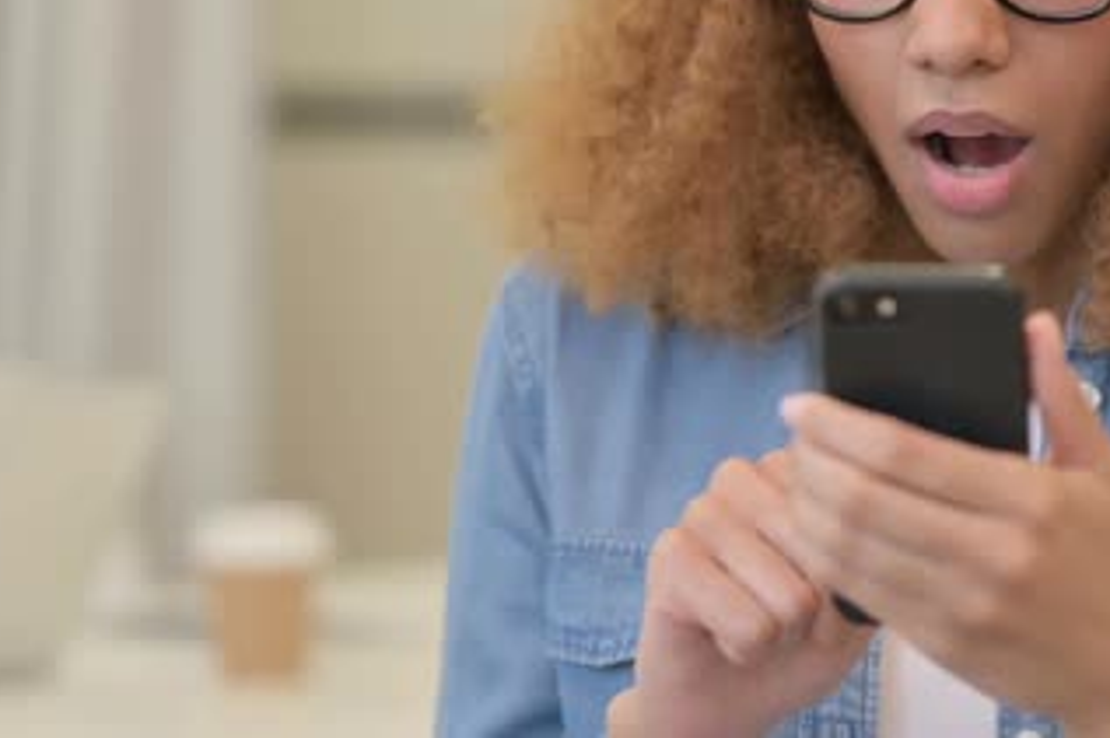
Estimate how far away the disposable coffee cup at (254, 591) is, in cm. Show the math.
Opposite edges: (262, 500), (262, 683)
Actual size ≈ 9.5 cm
Size in pixels = 683 − 500 = 183 px
Focal length ≈ 4500 px
Depth = focal length × actual size / size in pixels = 4500 × 9.5 / 183 = 233.6 cm
